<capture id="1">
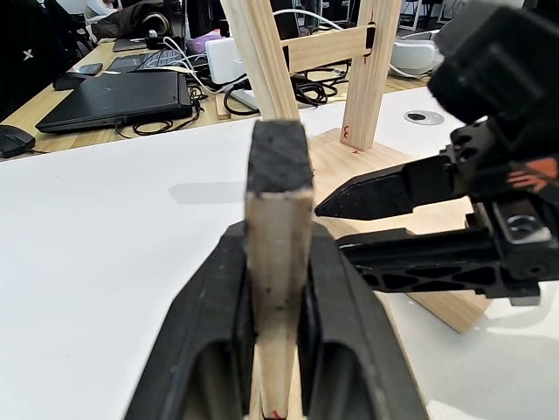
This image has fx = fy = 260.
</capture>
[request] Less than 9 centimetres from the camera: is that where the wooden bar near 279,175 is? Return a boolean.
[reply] True
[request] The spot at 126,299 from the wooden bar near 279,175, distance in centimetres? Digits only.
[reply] 19.9
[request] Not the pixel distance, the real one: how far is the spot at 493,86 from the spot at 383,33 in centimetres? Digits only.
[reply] 22.4
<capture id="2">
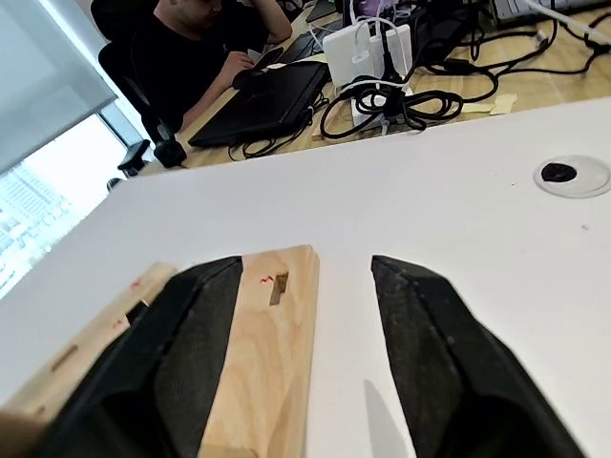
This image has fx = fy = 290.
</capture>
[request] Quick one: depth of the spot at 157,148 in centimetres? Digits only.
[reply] 62.9
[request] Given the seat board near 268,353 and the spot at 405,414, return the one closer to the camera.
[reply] spot at 405,414
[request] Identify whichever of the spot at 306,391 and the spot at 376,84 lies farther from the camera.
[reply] spot at 376,84
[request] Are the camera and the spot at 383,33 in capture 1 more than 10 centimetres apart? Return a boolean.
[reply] True
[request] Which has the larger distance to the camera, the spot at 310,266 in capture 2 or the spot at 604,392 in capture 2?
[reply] spot at 310,266 in capture 2
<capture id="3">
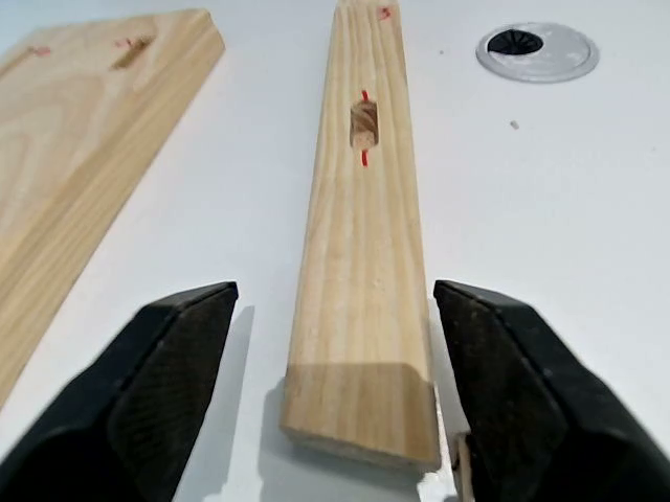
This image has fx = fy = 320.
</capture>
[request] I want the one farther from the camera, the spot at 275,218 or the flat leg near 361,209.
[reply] spot at 275,218
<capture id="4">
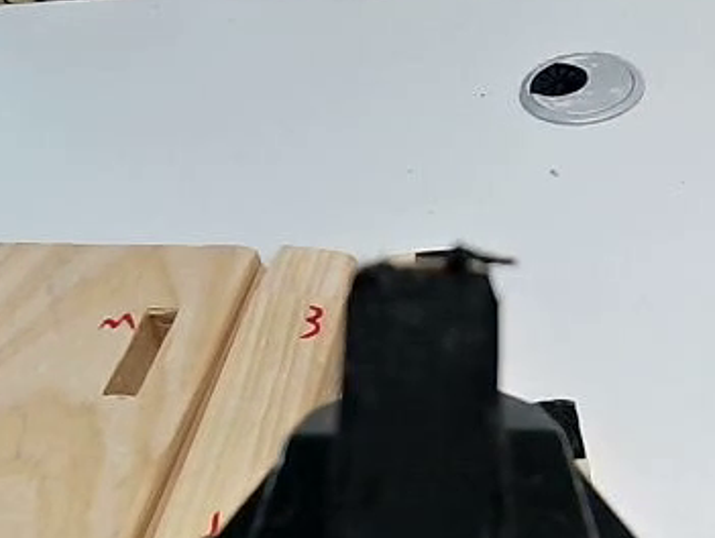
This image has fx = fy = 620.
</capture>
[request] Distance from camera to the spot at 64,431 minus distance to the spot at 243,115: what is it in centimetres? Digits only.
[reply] -13.4
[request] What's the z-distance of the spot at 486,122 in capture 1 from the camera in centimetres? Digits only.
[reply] 11.1
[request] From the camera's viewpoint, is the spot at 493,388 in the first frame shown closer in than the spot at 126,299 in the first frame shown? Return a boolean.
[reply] True
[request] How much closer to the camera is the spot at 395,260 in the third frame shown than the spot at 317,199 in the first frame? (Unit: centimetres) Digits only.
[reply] 14.0
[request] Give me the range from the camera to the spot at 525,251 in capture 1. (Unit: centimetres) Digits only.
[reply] 8.9
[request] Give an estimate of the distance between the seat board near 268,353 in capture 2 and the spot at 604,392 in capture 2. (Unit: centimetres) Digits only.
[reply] 20.3
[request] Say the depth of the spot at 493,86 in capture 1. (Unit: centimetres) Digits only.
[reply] 7.6
